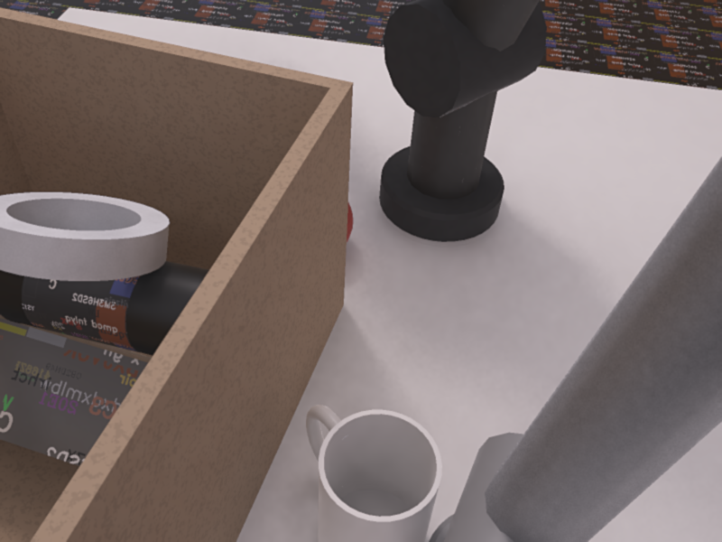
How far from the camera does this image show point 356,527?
1.310 ft

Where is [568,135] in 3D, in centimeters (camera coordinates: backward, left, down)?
(-82.4, -23.8, -15.5)

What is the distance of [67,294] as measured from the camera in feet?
1.44

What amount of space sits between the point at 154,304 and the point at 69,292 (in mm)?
59

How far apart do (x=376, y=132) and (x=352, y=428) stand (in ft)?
1.48

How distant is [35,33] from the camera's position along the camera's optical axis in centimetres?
51.1

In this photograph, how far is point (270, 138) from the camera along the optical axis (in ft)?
1.67

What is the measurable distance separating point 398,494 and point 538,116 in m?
0.52

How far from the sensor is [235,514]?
1.503 feet

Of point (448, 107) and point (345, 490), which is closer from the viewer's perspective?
point (345, 490)

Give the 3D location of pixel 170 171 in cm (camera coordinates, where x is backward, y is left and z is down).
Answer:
(-56.4, 15.0, -7.8)

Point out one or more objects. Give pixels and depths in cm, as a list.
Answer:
- mug [374, 476]: 49.2 cm

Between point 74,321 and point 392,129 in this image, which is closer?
point 74,321

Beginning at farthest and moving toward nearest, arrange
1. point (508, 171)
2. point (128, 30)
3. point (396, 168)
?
point (128, 30) → point (508, 171) → point (396, 168)

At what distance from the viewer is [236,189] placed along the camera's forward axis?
0.56 meters

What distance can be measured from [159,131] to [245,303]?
224 millimetres

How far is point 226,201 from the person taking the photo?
568mm

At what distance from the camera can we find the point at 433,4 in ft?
1.82
